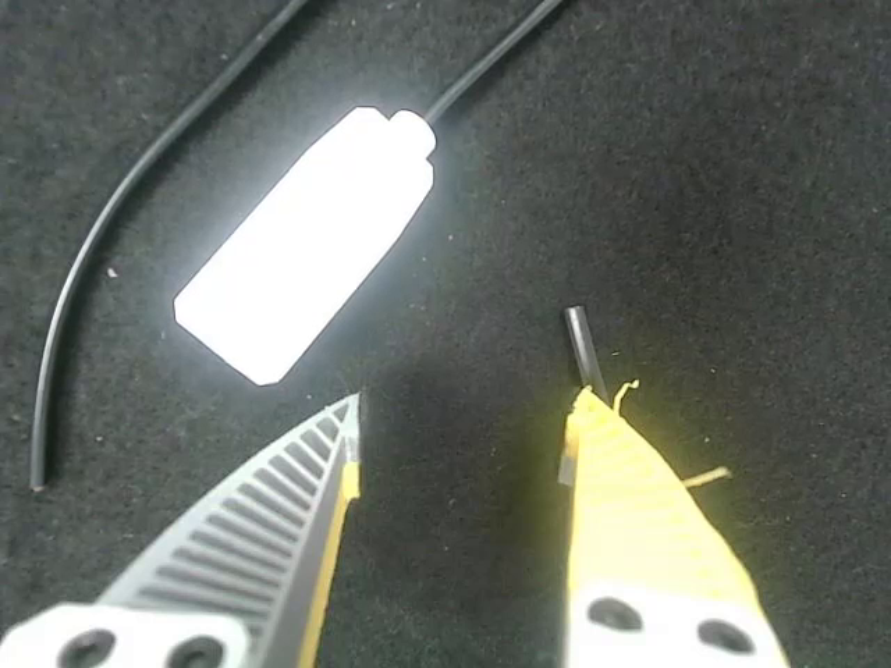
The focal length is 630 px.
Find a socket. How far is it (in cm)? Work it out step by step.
Location: (301, 266)
Opposite edges: (215, 352), (423, 119)
Span in pixels = sqrt((423 - 215)**2 + (352 - 119)**2) = 312 px
Actual span ~ 5.5 cm
Depth = focal length * actual span / span in pixels = 630 * 5.5 / 312 = 11.1 cm
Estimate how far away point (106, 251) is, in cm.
12.6
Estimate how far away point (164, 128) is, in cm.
12.3
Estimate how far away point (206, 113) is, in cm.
12.4
